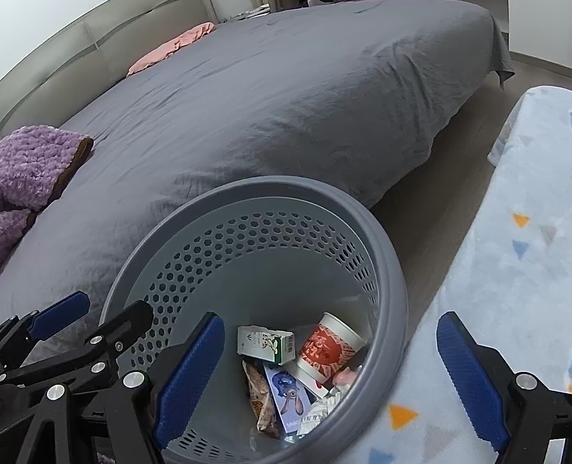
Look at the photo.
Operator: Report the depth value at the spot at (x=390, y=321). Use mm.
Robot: The spot at (x=390, y=321) is at a depth of 160 mm.
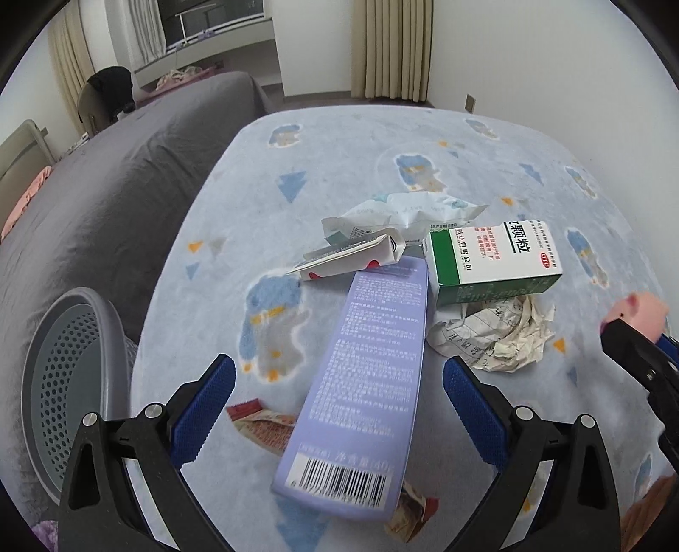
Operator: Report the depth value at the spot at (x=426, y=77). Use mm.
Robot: The spot at (x=426, y=77) is at a depth of 1294 mm.
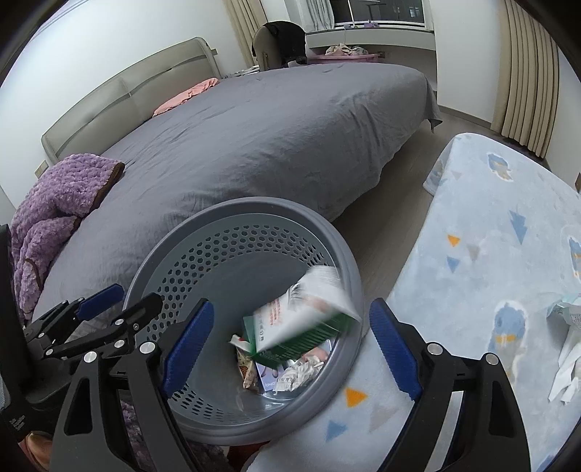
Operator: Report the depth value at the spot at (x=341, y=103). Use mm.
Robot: The spot at (x=341, y=103) is at a depth of 447 mm.
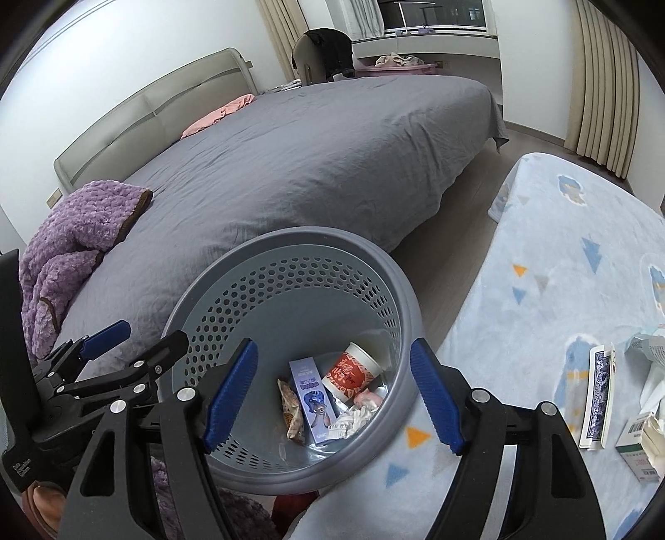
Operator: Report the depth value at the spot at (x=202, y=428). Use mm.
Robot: The spot at (x=202, y=428) is at a depth of 61 mm.
